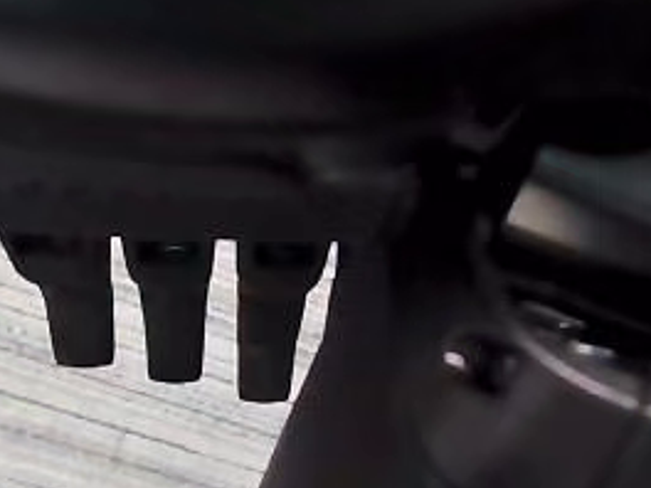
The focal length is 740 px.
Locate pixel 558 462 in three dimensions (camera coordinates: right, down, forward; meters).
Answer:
(0.017, 0.016, 0.054)

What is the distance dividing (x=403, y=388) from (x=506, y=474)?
0.010 meters

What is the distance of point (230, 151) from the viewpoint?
57 mm

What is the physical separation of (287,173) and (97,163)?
15 millimetres

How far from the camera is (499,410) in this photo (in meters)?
0.055

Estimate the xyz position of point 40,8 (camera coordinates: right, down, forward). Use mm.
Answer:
(-17, -14, 48)

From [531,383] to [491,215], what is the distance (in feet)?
0.041

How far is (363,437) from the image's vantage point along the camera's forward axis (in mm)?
61

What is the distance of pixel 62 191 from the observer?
6.5 cm

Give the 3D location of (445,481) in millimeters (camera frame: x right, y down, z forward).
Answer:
(9, 19, 57)

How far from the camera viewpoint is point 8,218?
0.070 metres

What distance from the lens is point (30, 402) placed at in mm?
565

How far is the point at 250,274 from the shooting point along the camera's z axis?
12.5 centimetres

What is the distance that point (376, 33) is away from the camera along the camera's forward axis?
4.9 centimetres

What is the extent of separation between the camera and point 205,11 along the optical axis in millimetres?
48
